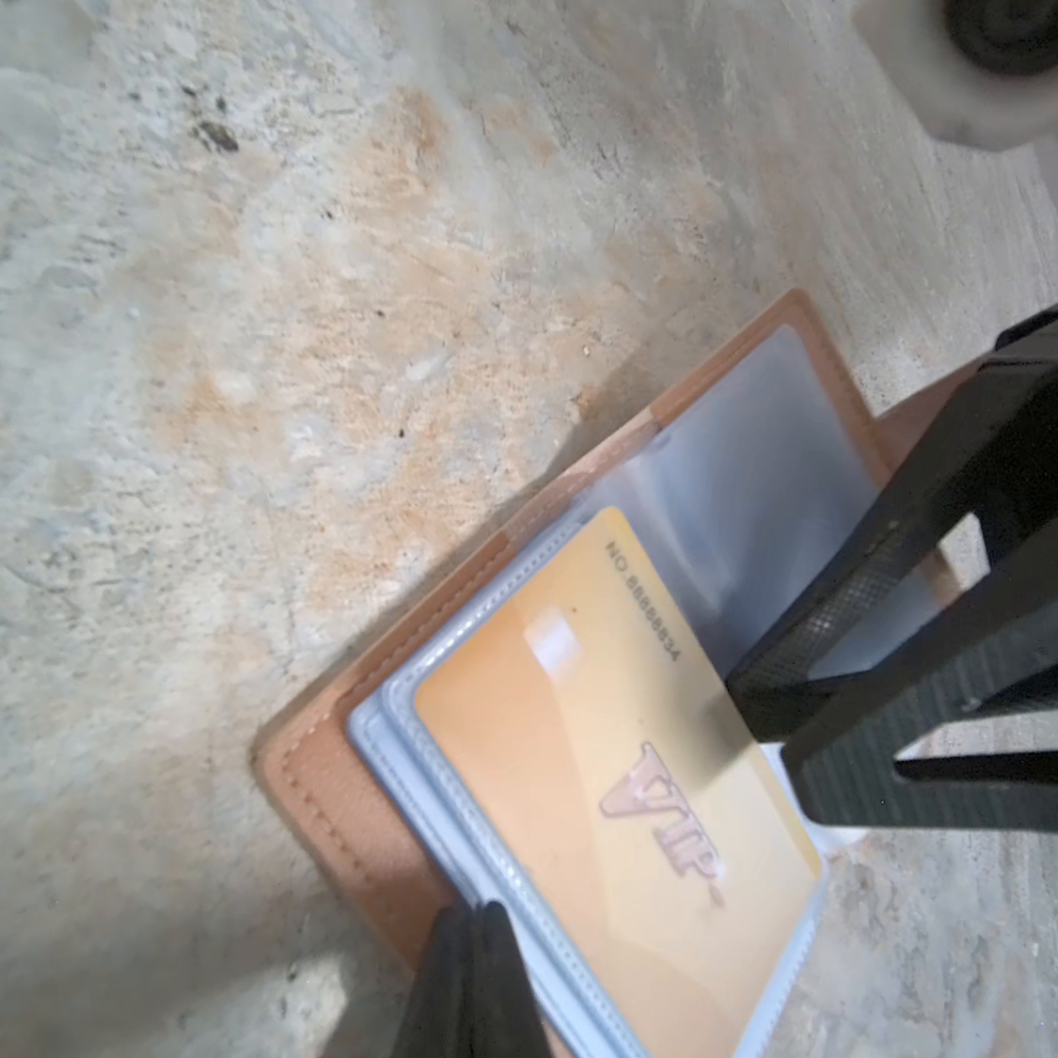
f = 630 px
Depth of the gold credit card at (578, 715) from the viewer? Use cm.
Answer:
Estimated at 10.7 centimeters.
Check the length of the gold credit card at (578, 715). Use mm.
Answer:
I'd guess 87 millimeters.
